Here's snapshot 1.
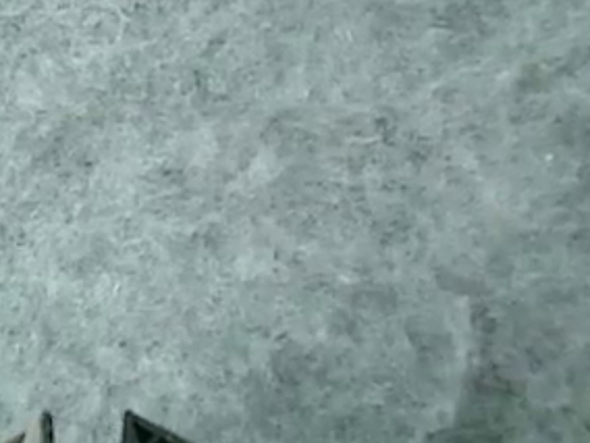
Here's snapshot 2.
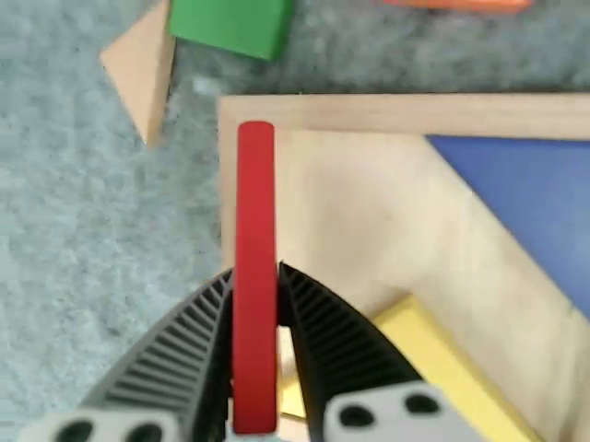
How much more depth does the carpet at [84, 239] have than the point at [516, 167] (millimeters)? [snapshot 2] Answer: 64 mm.
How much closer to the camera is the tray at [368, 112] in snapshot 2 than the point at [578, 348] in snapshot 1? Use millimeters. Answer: 45 mm.
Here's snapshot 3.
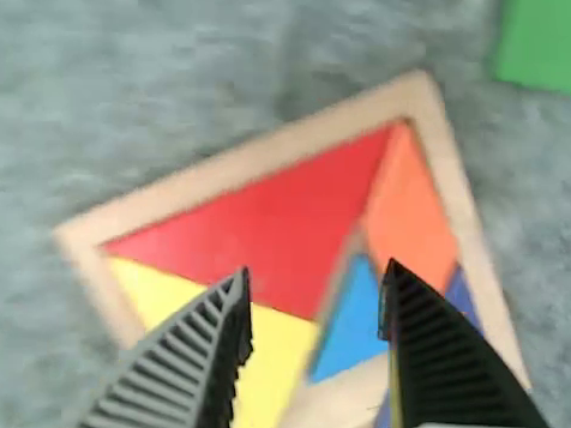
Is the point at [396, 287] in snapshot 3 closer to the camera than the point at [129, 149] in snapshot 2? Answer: Yes.
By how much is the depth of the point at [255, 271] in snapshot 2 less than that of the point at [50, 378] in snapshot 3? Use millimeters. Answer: 86 mm.
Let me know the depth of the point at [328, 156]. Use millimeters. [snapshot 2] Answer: 126 mm.
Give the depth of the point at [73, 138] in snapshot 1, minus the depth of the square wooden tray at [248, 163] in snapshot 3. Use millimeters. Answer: 37 mm.
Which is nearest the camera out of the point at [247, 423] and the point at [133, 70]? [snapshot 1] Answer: The point at [247, 423].
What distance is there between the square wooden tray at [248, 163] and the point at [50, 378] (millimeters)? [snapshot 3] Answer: 97 mm.
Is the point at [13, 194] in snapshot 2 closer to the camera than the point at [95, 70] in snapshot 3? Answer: No.
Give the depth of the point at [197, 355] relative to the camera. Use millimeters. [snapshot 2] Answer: 88 mm.
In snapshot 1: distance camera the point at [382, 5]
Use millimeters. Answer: 186 mm.
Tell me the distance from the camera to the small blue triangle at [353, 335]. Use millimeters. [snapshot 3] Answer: 167 mm.
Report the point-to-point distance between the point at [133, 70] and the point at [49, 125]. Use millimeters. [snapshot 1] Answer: 20 mm.
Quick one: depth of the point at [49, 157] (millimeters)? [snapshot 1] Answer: 181 mm.
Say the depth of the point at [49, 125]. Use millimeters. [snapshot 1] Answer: 184 mm.
